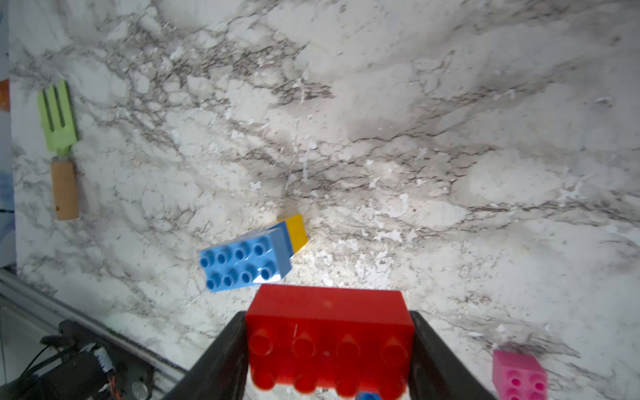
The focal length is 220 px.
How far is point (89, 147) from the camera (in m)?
0.33
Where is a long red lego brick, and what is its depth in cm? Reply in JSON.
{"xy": [327, 336], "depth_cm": 8.7}
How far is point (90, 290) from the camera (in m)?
0.37
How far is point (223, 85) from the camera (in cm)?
25.7
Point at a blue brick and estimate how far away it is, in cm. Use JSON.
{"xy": [245, 261], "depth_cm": 15.9}
